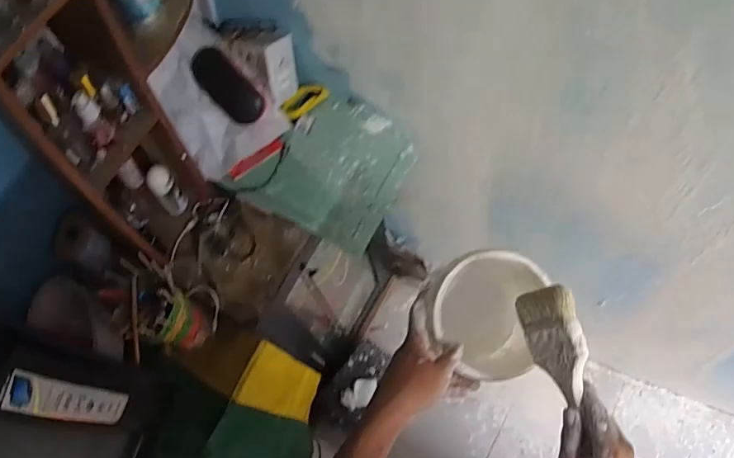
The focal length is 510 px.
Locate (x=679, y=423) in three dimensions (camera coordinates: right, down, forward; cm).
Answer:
(89.6, 60.2, 122.5)

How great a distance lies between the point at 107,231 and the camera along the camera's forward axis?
0.82 m

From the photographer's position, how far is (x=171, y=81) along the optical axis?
801mm

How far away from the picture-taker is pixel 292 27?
770 mm

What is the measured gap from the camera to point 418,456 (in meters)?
1.29

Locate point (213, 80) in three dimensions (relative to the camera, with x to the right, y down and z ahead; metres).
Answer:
(-0.268, -0.240, 0.802)

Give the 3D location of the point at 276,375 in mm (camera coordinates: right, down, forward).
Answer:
(-164, 248, 846)

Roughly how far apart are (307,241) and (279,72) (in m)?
0.27

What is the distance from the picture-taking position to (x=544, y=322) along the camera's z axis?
424 mm

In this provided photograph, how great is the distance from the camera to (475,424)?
132.4 cm

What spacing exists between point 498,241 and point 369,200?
13.14 inches

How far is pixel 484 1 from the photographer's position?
0.53 meters

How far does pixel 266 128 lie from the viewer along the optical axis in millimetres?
826

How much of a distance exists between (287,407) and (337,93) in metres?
0.58

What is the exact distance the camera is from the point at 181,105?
0.81 meters

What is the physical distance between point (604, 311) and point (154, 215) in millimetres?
944

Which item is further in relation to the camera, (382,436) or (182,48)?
(182,48)

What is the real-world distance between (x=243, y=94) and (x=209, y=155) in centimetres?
11.7

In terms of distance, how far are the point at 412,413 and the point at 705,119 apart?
0.46m
